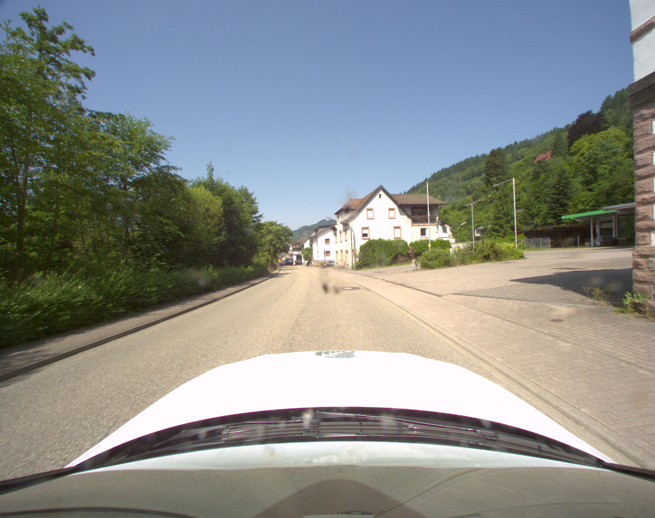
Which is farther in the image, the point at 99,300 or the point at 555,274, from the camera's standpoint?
the point at 555,274

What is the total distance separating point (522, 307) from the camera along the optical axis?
567 cm

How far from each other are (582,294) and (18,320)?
12.7 m

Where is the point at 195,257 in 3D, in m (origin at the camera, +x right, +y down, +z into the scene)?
(-9.62, 0.02, 17.28)

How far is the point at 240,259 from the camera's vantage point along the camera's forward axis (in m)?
26.6

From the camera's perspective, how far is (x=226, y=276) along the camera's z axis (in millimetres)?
16237

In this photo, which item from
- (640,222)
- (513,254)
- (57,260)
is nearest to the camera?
(640,222)

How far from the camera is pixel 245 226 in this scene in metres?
23.4

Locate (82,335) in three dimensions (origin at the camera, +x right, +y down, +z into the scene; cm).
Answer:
(-568, 174, 558)

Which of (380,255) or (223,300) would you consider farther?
(380,255)

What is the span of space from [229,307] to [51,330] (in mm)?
4158

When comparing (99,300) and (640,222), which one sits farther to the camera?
(99,300)

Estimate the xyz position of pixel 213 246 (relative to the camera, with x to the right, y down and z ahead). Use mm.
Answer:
(-10107, -911, 20980)

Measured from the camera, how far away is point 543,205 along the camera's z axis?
60488 millimetres

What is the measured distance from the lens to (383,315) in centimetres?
659

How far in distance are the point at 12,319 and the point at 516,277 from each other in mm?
14862

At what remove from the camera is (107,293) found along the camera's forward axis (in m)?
6.96

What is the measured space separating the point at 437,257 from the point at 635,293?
15152 mm

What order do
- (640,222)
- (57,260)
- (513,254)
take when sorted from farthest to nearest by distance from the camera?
(513,254), (57,260), (640,222)

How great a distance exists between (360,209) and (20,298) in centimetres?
3309

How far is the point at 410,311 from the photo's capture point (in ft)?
22.5

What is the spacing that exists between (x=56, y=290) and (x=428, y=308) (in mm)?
9604

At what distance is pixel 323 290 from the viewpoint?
12.1 meters
